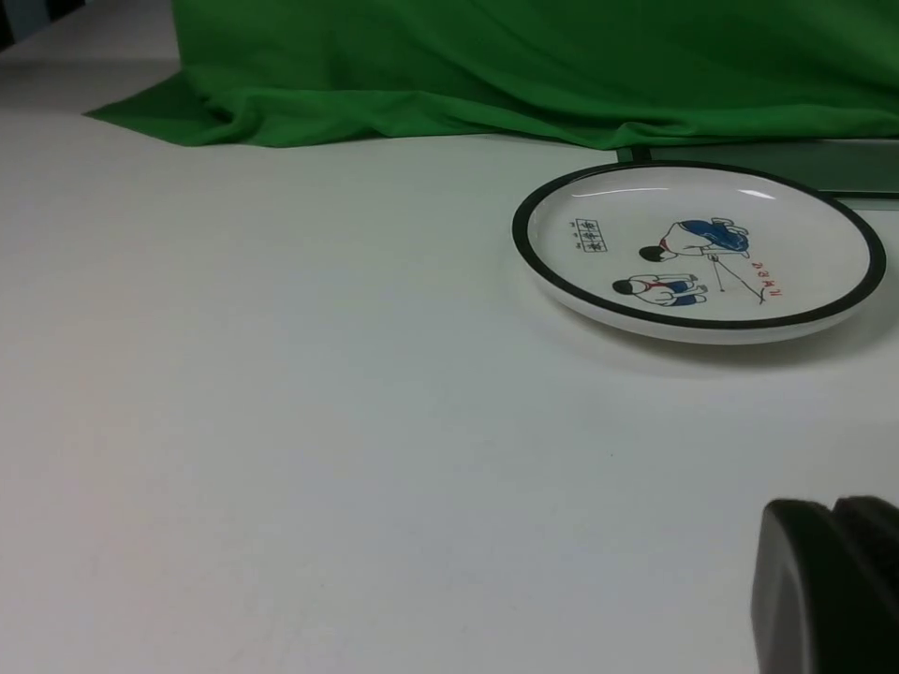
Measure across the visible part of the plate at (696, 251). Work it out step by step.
Real size ≈ 18.3 cm
Edge pixels: (513, 231), (883, 274)
Size in pixels = √((883 - 513)² + (274 - 231)²) = 372 px
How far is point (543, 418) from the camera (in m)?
0.354
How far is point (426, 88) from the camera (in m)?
0.619
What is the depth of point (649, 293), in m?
0.426
